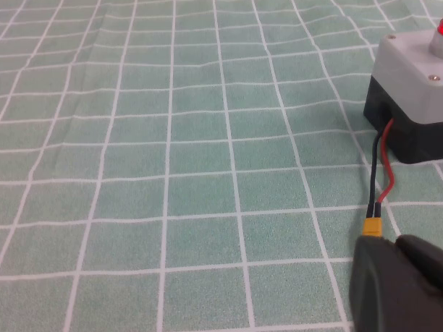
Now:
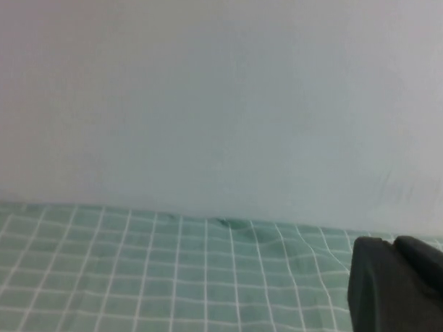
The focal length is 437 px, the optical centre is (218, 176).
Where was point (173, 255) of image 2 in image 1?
out of view
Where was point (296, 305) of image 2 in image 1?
[372, 3]
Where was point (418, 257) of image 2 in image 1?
on the gripper
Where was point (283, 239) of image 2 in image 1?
out of view
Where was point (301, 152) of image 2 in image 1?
out of view
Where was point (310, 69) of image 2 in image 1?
out of view
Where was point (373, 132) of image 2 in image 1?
out of view
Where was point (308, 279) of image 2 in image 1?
out of view
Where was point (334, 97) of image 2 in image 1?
out of view
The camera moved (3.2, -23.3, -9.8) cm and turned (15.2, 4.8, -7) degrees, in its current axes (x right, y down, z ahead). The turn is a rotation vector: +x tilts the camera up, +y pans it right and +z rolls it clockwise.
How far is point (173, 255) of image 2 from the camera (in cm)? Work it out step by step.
Same point in image 1: out of view, so can't triangulate
Estimated depth ≈ 74.0 cm
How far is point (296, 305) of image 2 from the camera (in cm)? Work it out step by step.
Same point in image 1: (372, 3)
Lens distortion: small
Corrected for the turn = (372, 3) rotated by (-15.2, -4.8, 7) degrees = (336, 145)
Parallax in y = 145 − 305 = -160 px
Pixels from centre = 145 − 176 = -31 px
Depth = (focal length × move down − pixels from centre × move ahead) / parallax = (437 × (-23.3) − (-31) × (-9.8)) / (-160) = (-10182.1 − 303.8) / (-160) = -10485.9 / (-160) = 65.5 cm
